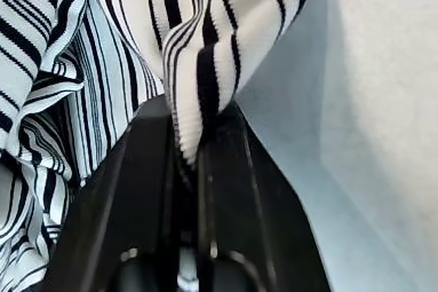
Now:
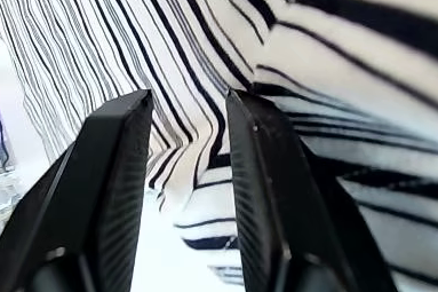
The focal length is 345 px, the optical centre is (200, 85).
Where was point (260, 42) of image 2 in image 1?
moved
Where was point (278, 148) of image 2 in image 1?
on the gripper
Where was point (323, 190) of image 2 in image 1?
on the gripper
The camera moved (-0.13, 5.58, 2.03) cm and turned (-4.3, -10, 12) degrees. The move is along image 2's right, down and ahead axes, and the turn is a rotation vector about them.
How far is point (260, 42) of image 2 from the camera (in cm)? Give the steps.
Match in image 1: it moved, so can't triangulate
Estimated depth ≈ 8.8 cm
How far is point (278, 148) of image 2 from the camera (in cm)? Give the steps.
Match in image 1: it moves with the camera, so can't triangulate
Estimated depth ≈ 6.8 cm
